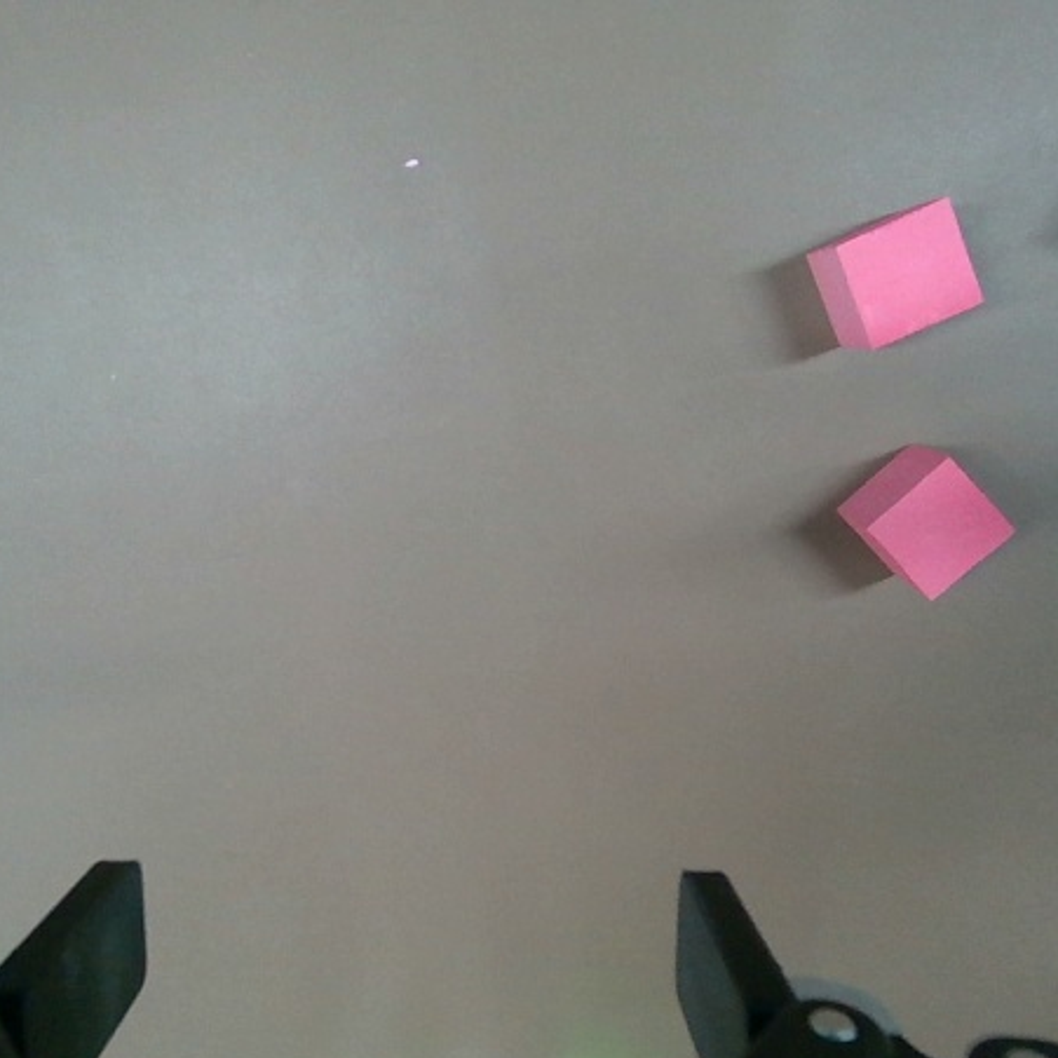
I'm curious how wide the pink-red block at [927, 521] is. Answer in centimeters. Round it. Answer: 8 centimeters
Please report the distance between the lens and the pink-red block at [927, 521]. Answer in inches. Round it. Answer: 20 inches
